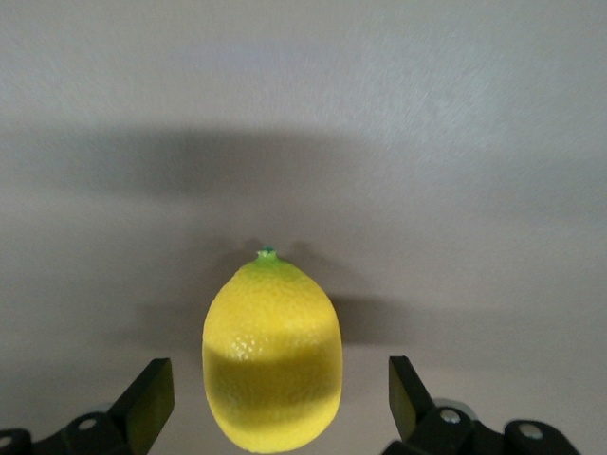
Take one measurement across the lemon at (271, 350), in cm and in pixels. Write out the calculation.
Actual span ≈ 5.8 cm
Endpoints: (202, 350), (341, 350)
Apparent span = 341 − 202 = 139 px
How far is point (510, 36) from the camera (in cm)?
15.5
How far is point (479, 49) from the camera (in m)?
0.16
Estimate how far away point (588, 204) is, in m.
0.17
